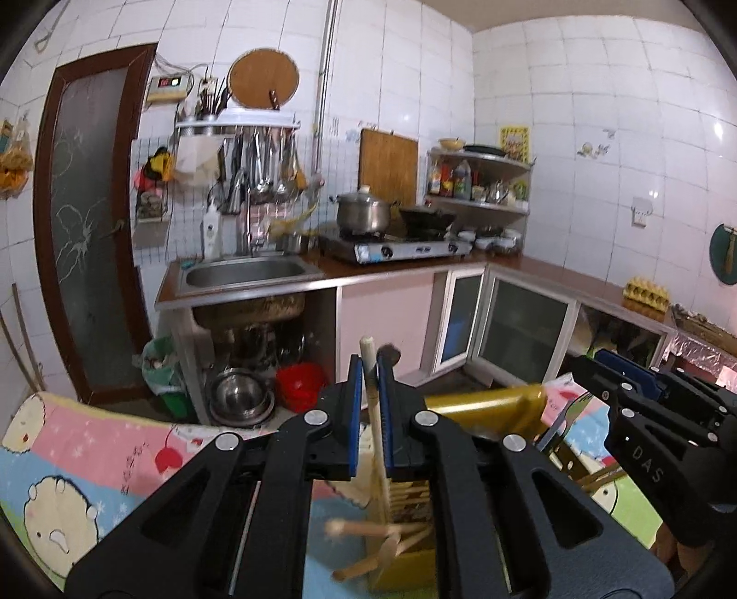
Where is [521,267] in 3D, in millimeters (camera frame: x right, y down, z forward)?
(866, -149, 1447)

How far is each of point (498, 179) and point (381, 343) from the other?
1.452 meters

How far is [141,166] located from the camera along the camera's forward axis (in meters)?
0.890

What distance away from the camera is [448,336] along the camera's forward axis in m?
1.511

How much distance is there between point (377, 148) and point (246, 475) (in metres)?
1.729

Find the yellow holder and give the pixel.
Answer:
(406, 564)

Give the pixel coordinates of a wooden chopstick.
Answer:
[374,405]

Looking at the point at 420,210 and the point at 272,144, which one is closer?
the point at 272,144

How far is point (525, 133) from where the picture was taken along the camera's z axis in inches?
63.34

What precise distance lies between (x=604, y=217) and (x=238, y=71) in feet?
7.288

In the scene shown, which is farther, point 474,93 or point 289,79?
point 474,93

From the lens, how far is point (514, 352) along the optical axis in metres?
1.423

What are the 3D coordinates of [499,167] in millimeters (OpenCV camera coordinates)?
(926, -888, 1727)

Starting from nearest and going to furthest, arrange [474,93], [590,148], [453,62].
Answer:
[590,148] < [453,62] < [474,93]

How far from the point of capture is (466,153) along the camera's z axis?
163.7 cm

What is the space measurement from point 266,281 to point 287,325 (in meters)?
0.531

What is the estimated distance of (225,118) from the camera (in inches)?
39.02

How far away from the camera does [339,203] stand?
4.007 ft

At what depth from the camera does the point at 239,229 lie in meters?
1.246
